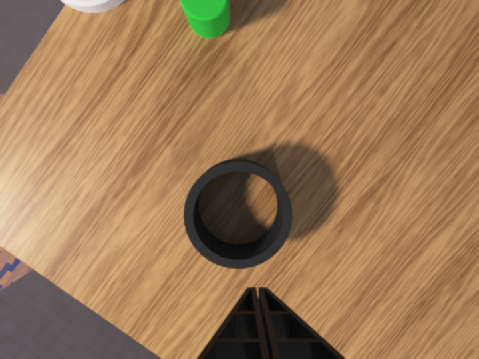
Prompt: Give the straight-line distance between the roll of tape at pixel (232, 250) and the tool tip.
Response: Roughly 0.209 m.

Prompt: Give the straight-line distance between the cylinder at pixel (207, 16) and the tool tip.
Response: Roughly 0.232 m.

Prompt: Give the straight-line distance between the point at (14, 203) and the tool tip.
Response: Roughly 0.319 m.

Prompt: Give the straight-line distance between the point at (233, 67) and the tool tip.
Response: Roughly 0.260 m.

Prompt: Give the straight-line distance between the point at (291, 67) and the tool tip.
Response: Roughly 0.263 m.

